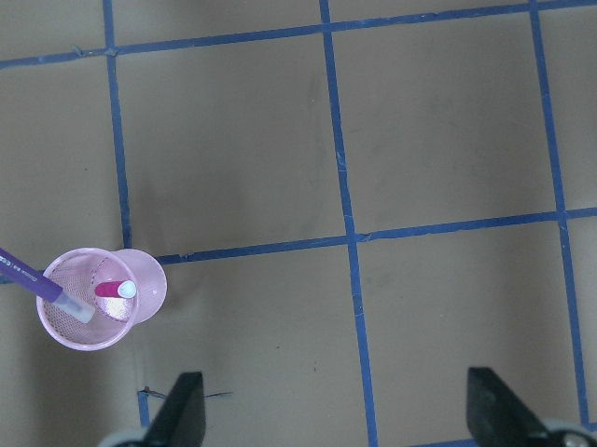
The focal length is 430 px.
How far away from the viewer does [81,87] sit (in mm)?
484

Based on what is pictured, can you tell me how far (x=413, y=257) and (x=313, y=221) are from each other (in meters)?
0.12

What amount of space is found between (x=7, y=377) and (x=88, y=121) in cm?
29.7

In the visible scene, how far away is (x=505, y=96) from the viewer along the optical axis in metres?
0.49

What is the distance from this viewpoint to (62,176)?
1.578 ft

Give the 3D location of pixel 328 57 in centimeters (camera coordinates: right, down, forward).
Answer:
(3.2, -18.7, 48.8)

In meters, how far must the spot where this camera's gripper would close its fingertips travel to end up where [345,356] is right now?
0.33

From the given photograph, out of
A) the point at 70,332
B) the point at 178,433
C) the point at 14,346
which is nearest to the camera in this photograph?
the point at 178,433

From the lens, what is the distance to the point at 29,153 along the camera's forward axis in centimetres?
48.1

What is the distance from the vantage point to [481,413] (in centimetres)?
13.3

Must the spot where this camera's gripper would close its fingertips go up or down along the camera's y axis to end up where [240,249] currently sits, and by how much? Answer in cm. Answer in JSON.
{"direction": "up", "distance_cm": 2.9}

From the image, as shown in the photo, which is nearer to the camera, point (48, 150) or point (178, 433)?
point (178, 433)

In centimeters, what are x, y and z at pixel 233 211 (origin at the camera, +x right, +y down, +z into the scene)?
(-7.4, -1.3, 48.2)

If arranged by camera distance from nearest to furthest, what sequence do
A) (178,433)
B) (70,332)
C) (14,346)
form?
(178,433), (70,332), (14,346)

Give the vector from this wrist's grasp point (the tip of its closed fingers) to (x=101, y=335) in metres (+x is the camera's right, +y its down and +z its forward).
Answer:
(-0.199, 0.048, 0.247)

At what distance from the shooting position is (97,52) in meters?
0.48

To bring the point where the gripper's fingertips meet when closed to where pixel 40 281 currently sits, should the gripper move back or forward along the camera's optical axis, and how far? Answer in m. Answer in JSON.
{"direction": "forward", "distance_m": 0.177}

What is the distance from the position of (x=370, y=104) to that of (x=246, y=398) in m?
0.35

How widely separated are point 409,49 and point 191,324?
392mm

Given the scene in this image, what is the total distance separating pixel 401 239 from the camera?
1.586 ft

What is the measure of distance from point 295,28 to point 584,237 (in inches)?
15.80

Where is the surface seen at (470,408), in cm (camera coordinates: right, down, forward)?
(5.6, 6.1, 14.3)

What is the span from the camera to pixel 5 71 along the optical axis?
483 mm

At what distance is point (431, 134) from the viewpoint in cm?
48.7

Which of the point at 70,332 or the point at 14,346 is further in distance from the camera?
the point at 14,346

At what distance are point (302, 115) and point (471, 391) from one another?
39.1 cm

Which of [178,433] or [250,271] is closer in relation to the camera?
[178,433]
